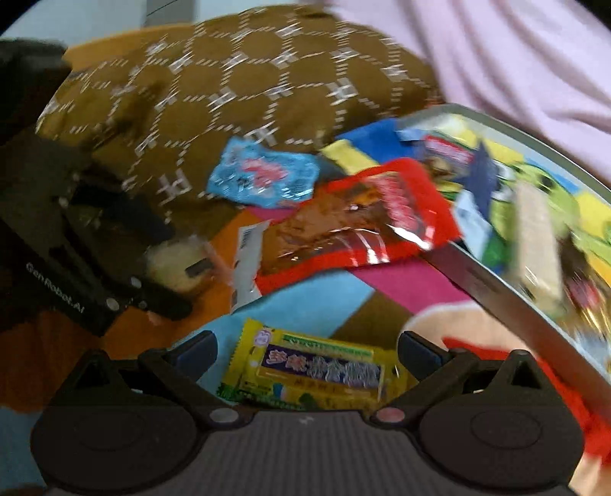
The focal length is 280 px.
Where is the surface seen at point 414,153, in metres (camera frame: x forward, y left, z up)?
(0.262, -0.111, 0.115)

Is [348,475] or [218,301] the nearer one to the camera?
[348,475]

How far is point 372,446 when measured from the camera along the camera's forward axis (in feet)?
0.15

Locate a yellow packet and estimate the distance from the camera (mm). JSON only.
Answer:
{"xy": [313, 368], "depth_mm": 159}

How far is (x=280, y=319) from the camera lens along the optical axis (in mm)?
187

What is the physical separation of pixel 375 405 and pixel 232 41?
0.45 meters

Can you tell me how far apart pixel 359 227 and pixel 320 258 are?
31 millimetres

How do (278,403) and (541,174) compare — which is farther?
(541,174)

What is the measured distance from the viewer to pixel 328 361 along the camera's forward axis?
161 mm

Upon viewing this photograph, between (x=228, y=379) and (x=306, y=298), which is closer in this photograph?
(x=228, y=379)

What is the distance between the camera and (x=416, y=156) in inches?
10.09

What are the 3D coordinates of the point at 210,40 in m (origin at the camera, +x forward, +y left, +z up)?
(0.296, 0.140, 0.326)

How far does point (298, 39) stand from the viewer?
11.65 inches

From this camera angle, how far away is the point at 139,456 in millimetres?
37

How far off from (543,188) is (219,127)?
357 mm

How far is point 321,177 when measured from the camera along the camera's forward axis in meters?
0.24

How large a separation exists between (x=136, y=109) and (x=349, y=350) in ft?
1.12

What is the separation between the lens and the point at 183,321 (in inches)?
7.20
